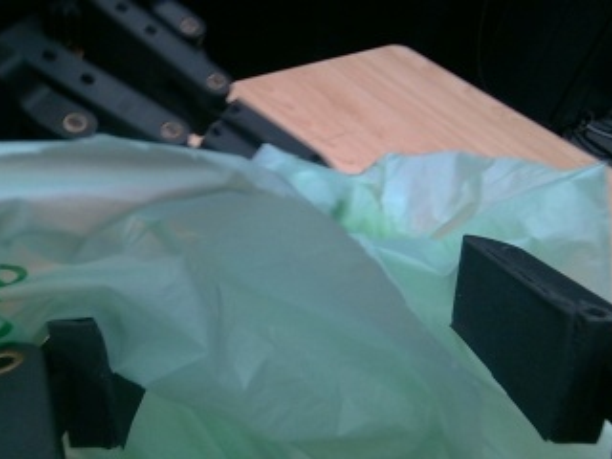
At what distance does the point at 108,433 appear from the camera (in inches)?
2.72

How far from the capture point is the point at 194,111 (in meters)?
0.129

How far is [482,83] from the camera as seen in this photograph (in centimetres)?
152.7

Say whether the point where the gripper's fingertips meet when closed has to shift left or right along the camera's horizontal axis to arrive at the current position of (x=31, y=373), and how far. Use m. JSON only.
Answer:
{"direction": "left", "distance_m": 0.038}

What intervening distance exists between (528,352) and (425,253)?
0.139ft

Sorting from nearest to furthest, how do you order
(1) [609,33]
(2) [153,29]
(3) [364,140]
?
(2) [153,29]
(3) [364,140]
(1) [609,33]

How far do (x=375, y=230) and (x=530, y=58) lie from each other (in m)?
1.585

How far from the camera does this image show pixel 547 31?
1.357 meters

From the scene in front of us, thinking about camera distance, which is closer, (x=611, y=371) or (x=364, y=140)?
(x=611, y=371)

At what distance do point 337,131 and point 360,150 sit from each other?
1.59 inches

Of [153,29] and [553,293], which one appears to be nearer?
[553,293]

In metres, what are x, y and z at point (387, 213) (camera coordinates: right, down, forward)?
(0.024, -0.005, 0.128)

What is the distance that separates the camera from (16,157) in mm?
67

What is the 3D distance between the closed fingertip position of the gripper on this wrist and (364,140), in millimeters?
372

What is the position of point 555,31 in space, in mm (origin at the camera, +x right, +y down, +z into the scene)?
(774, -618, 1350)

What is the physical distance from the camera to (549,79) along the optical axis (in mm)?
1442

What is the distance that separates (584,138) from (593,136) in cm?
5.4

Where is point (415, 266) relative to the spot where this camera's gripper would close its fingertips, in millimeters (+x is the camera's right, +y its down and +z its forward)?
(29, 4, 1)

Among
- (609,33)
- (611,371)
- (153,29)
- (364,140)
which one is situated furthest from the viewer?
(609,33)

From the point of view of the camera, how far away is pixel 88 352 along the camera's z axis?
66 millimetres

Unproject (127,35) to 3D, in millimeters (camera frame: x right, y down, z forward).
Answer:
(-53, -58, 119)

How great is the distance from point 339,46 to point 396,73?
2.511 ft

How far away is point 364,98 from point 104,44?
0.437 metres

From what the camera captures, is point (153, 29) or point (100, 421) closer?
point (100, 421)

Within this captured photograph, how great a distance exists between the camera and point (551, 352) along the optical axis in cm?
7.1

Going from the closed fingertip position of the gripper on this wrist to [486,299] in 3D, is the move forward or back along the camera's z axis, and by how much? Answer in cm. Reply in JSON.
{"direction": "back", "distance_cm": 2.6}

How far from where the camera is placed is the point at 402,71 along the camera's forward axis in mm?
584
